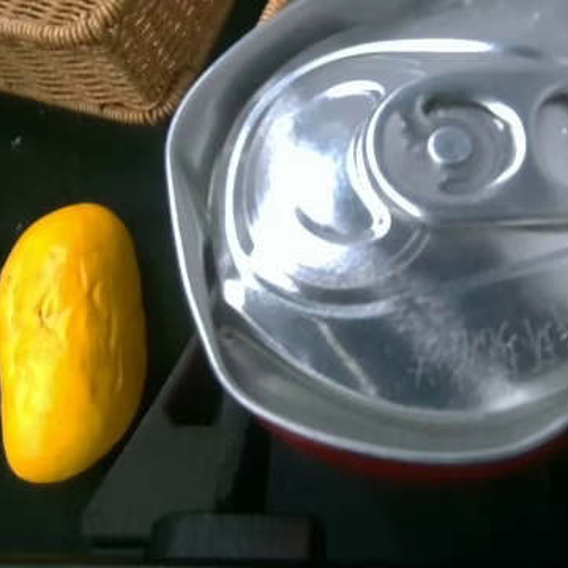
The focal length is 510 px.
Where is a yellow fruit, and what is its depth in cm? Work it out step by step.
Location: (68, 317)
Edge pixels: (58, 210), (81, 470)
Size in the image = √((81 - 58)² + (470 - 210)²) = 261 px
Physical size ≈ 11.0 cm
Distance from the camera = focal length × physical size / size in the image = 510 × 11.0 / 261 = 21.5 cm
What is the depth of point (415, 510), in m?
0.202
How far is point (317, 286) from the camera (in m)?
0.085
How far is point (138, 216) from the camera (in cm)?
26.2
